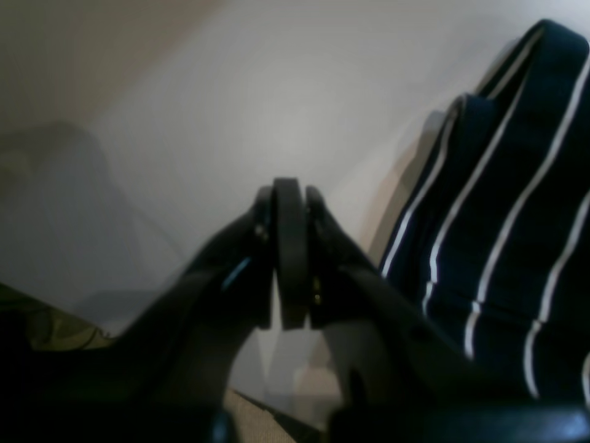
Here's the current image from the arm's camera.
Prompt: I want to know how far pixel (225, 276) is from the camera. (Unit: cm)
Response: ~8 centimeters.

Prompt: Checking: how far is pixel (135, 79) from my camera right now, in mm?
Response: ~194 millimeters.

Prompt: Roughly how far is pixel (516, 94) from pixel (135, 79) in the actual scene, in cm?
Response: ~20 centimeters.

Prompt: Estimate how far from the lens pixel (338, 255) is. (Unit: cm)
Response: ~8 centimeters.

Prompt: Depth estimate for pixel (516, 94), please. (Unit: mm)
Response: ~154 millimeters.

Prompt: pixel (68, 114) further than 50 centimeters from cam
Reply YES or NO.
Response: NO.

